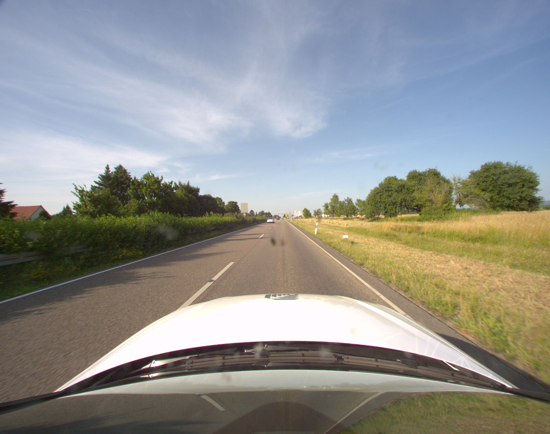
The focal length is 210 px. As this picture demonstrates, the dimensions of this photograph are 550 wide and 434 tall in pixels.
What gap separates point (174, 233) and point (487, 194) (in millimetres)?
41692

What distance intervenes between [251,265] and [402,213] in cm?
4240

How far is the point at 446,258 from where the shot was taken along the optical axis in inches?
304

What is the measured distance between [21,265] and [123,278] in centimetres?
239

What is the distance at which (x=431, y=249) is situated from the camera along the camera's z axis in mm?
9464

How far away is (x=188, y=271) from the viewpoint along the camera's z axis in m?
5.89

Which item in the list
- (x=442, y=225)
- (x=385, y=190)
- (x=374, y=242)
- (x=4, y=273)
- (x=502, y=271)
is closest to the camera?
(x=4, y=273)

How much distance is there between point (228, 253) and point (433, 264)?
7.44m

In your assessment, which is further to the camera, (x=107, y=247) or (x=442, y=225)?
(x=442, y=225)

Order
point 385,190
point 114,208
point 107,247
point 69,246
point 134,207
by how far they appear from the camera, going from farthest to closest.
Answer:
point 385,190 → point 134,207 → point 114,208 → point 107,247 → point 69,246

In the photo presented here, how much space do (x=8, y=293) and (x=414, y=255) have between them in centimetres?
1160

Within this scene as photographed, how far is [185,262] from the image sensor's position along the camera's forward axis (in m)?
7.11

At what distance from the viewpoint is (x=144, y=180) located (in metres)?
44.5

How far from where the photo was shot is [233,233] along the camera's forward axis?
68.1 feet

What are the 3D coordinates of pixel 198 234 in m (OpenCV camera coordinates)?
(-6.12, 1.40, 15.68)

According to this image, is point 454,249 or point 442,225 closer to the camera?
point 454,249

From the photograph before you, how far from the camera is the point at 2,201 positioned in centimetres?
3178

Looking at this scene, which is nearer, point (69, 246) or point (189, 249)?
point (69, 246)

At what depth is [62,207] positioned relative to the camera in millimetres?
27659

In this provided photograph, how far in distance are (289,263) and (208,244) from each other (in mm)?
6986

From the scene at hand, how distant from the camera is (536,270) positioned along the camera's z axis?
18.9 feet

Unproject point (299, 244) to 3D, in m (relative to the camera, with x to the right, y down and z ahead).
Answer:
(1.13, 1.58, 11.29)

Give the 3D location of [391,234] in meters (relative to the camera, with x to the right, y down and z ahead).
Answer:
(7.96, 1.32, 14.52)
